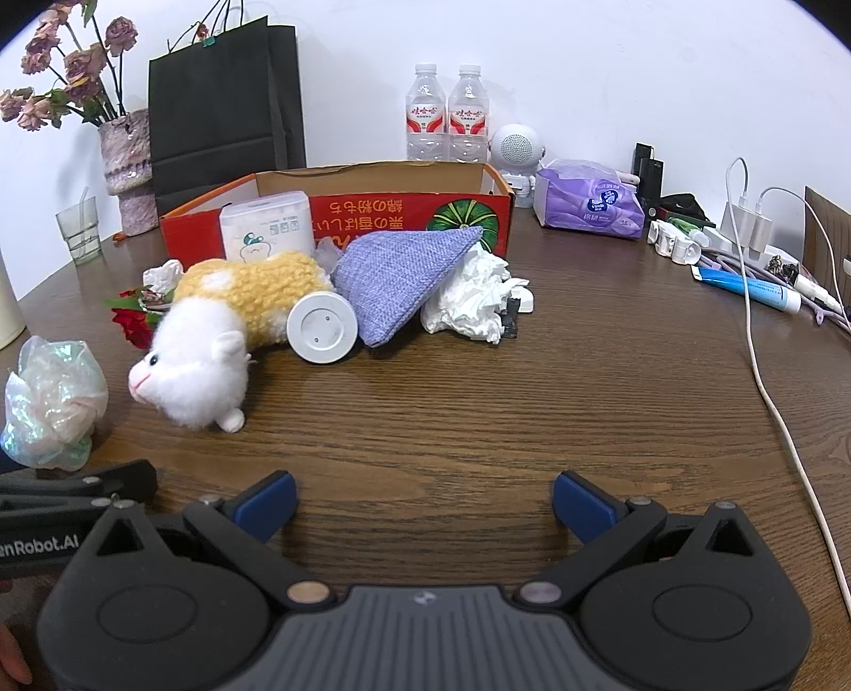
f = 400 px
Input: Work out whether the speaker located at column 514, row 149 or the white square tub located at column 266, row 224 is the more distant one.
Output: the speaker
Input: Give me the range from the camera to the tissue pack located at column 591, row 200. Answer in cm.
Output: About 42.1 cm.
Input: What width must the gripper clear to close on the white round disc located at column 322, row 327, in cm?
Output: Maybe 4.1 cm.
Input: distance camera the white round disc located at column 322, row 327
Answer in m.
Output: That's 0.215 m.
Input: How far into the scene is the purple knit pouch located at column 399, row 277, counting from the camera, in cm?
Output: The purple knit pouch located at column 399, row 277 sits about 21.9 cm away.
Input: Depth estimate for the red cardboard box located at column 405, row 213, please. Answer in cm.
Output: 29.6 cm.
